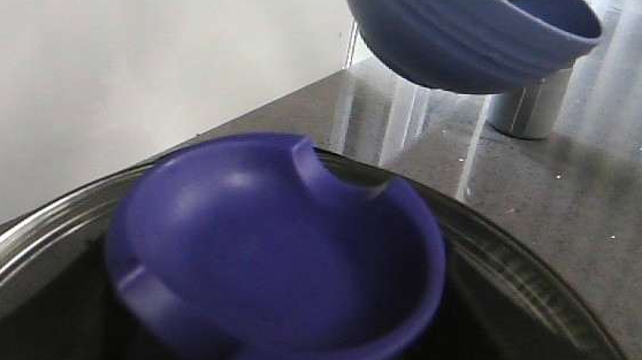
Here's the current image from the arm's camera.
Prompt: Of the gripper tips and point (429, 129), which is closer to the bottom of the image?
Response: the gripper tips

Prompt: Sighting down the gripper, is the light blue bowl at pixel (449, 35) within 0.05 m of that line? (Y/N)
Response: N

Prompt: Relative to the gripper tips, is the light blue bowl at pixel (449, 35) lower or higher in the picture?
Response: higher

